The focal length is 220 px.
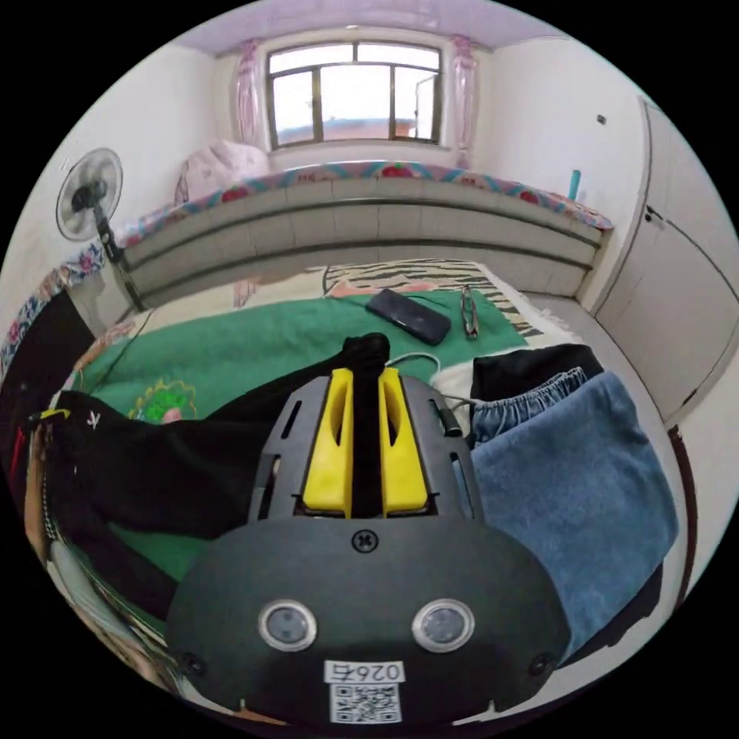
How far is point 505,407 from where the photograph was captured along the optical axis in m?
0.229

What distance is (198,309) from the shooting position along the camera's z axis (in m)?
0.615

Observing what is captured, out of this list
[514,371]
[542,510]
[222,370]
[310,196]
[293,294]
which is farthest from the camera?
[310,196]

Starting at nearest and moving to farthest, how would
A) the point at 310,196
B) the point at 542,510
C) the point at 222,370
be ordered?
the point at 542,510
the point at 222,370
the point at 310,196

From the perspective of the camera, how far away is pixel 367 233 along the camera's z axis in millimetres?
1099

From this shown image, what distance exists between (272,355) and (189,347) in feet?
0.916

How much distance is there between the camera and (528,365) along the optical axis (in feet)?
0.911

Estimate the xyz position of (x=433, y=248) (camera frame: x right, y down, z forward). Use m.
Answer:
(0.382, -0.735, 1.186)

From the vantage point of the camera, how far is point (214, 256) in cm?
103.9

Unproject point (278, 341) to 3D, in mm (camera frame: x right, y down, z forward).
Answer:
(-203, -64, 464)

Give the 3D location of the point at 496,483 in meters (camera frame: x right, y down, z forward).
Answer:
(0.138, 0.123, 0.195)

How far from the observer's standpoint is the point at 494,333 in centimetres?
46.8

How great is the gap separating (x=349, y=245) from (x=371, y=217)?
200 millimetres

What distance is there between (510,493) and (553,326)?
0.499 metres

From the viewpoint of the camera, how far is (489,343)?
0.451 meters

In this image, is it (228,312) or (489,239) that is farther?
(489,239)

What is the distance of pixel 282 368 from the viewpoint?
0.418 metres

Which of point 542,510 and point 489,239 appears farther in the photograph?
point 489,239

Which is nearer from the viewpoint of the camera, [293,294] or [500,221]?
[293,294]

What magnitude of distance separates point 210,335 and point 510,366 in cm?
66.8

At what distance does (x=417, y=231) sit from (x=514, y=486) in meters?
1.302

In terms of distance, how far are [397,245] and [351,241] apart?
27.3 centimetres

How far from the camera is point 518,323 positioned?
49.0 cm
